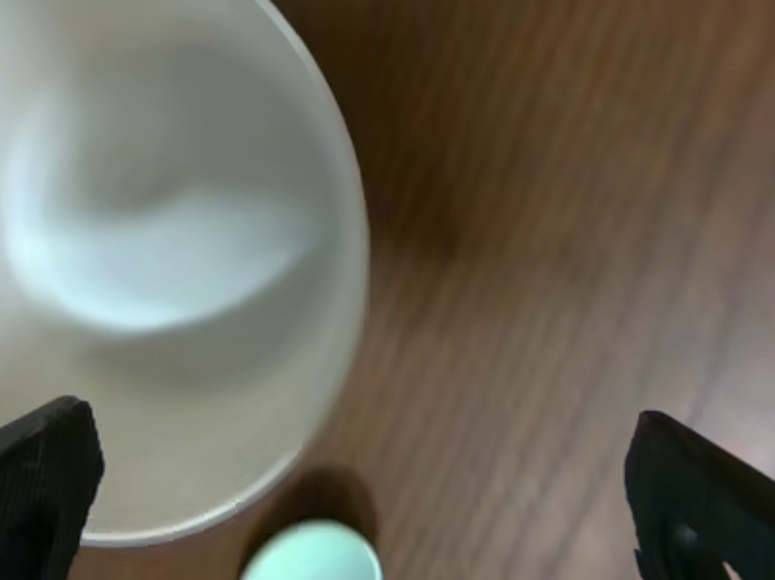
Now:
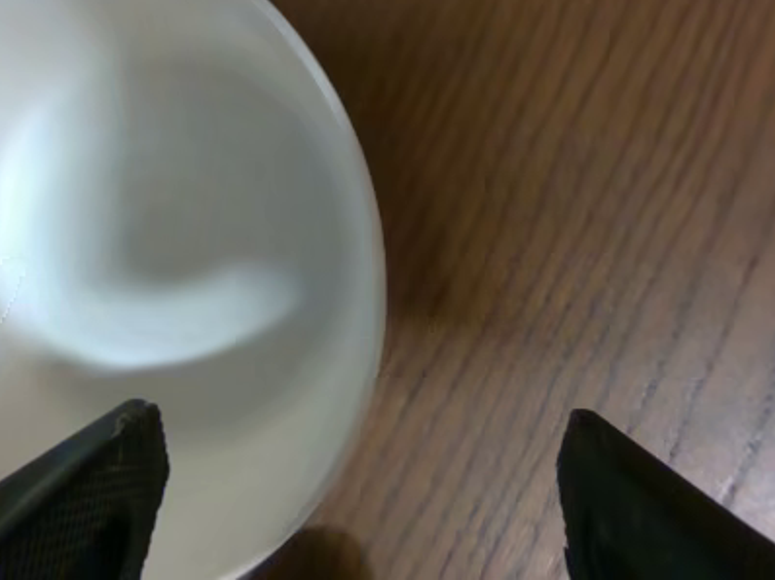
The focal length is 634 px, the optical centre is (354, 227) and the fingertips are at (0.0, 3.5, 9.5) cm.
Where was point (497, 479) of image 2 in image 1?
[484, 414]
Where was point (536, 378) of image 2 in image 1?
[517, 319]
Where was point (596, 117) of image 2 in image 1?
[561, 75]
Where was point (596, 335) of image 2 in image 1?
[568, 277]
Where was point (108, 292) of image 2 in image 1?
[116, 264]
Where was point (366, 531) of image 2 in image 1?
[368, 468]
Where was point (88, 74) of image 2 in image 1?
[86, 64]
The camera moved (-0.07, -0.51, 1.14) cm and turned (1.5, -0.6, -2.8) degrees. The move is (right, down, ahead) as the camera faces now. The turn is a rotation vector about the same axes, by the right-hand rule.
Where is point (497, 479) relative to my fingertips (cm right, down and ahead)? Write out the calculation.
Same point in image 1: (484, 414)
Lens distortion: small
Without the rotation = (484, 414) rotated by (-1.5, 0.6, 2.8) degrees = (482, 439)
Shift in y = 439 − 479 = -40 px
Pixels from centre = 439 − 227 = 212 px
Depth = (focal length × move down − pixels from centre × move ahead) / shift = (634 × (-0.51) − 212 × 1.14) / (-40) = (-323.34 − 241.68) / (-40) = -565.02 / (-40) = 14.1 cm
Right of the camera = (x − centre x) × depth / focal length = (497 − 354) × 14.1 / 634 = 3.2 cm
Down from the camera = (y − centre y) × depth / focal length = (479 − 227) × 14.1 / 634 = 5.6 cm
Offset = (right, down, depth) − fingertips = (3.2, 5.6, 14.1) − (0.0, 3.5, 9.5) = (3.2, 2.1, 4.6) cm
Is that point where the fingertips would close? no
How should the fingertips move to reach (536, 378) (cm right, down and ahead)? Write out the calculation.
Same point in image 1: (517, 319)
Lens distortion: small
Without the rotation = (517, 319) rotated by (-1.5, 0.6, 2.8) degrees = (520, 344)
Shift in y = 344 − 378 = -34 px
Pixels from centre = 344 − 227 = 117 px
Depth = (focal length × move down − pixels from centre × move ahead) / shift = (634 × (-0.51) − 117 × 1.14) / (-34) = (-323.34 − 133.38) / (-34) = -456.72 / (-34) = 13.4 cm
Right of the camera = (x − centre x) × depth / focal length = (536 − 354) × 13.4 / 634 = 3.8 cm
Down from the camera = (y − centre y) × depth / focal length = (378 − 227) × 13.4 / 634 = 3.2 cm
Offset = (right, down, depth) − fingertips = (3.8, 3.2, 13.4) − (0.0, 3.5, 9.5) = (3.8, -0.3, 3.9) cm
Is that point where the fingertips would close? no
